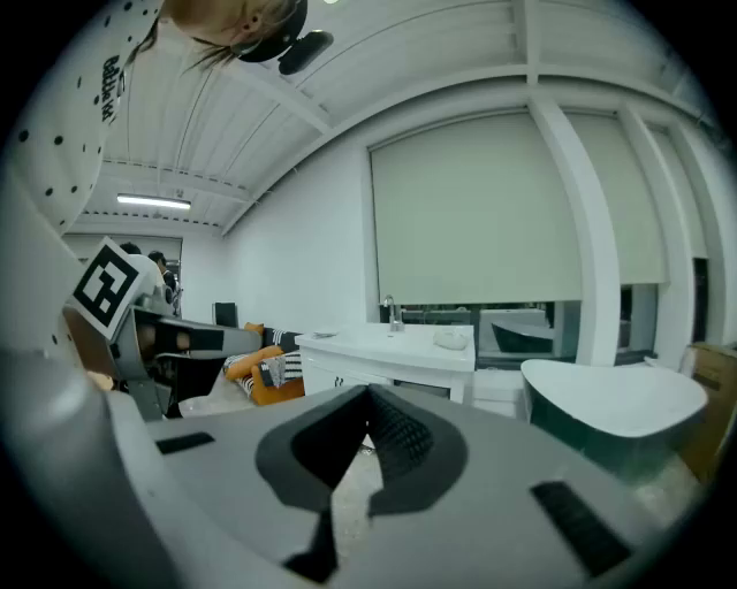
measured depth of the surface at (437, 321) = 1.82 m
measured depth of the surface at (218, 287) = 3.11 m
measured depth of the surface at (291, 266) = 1.86 m
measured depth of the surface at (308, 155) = 1.73 m
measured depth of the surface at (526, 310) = 1.37 m
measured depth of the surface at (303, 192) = 1.75 m
